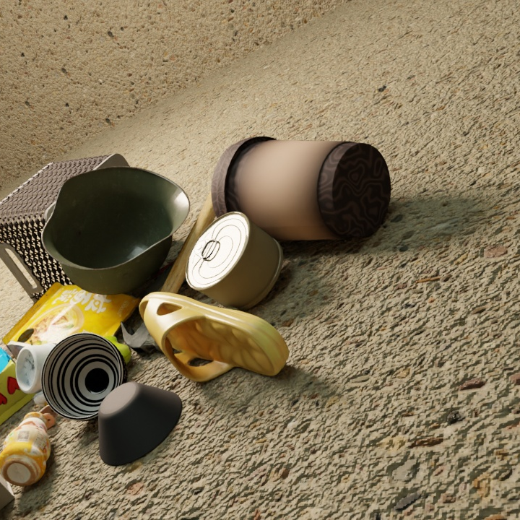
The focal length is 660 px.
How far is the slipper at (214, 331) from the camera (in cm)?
83.4
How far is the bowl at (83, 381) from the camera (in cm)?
93.2
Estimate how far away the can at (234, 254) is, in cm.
95.5
